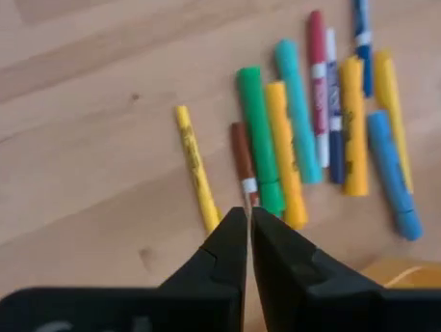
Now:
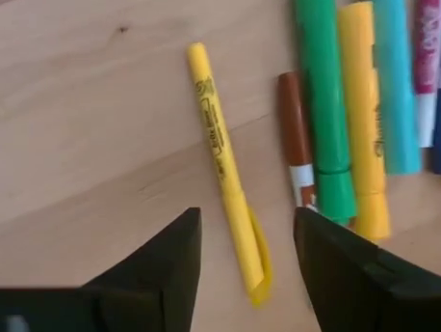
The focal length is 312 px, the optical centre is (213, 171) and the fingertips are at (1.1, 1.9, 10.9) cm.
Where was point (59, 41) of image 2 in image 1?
[95, 105]
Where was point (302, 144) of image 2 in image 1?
[248, 165]
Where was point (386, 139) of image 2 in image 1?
[299, 161]
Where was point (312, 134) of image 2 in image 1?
[254, 159]
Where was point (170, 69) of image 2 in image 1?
[165, 121]
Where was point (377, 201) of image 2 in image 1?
[297, 199]
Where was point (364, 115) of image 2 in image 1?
[284, 147]
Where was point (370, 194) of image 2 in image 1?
[292, 195]
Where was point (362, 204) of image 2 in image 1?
[288, 202]
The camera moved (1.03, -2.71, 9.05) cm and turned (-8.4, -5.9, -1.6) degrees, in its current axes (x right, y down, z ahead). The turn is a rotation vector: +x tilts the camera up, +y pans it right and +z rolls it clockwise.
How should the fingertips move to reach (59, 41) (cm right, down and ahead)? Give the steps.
Match in image 1: (95, 105)
Lens distortion: small
With the camera's turn undone = (95, 105) rotated by (8.4, 5.9, 1.6) degrees = (129, 55)
Parallax in x = 129 - 59 = 70 px
Pixels from centre = 129 - 213 = -84 px
Depth = (focal length * move right - pixels from centre * move ahead) / parallax = (312 * 1.03 - (-84) * 9.05) / 70 = (321.36 - (-760.2)) / 70 = 1081.56 / 70 = 15.5 cm
Right of the camera = (x - centre x) * depth / focal length = (59 - 213) * 15.5 / 312 = -7.7 cm
Down from the camera = (y - centre y) * depth / focal length = (41 - 171) * 15.5 / 312 = -6.5 cm
Offset = (right, down, depth) - fingertips = (-7.7, -6.5, 15.5) - (1.1, 1.9, 10.9) = (-8.8, -8.4, 4.6) cm
Between the fingers? no
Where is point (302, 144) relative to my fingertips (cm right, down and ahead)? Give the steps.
Match in image 1: (248, 165)
Lens distortion: small
With the camera's turn undone = (248, 165) rotated by (8.4, 5.9, 1.6) degrees = (283, 120)
Parallax in y = 120 - 144 = -24 px
Pixels from centre = 120 - 171 = -51 px
Depth = (focal length * move down - pixels from centre * move ahead) / parallax = (312 * (-2.71) - (-51) * 9.05) / (-24) = (-845.52 - (-461.55)) / (-24) = -383.97 / (-24) = 16.0 cm
Right of the camera = (x - centre x) * depth / focal length = (302 - 213) * 16.0 / 312 = 4.6 cm
Down from the camera = (y - centre y) * depth / focal length = (144 - 171) * 16.0 / 312 = -1.4 cm
Offset = (right, down, depth) - fingertips = (4.6, -1.4, 16.0) - (1.1, 1.9, 10.9) = (3.5, -3.3, 5.1) cm
Between the fingers? no
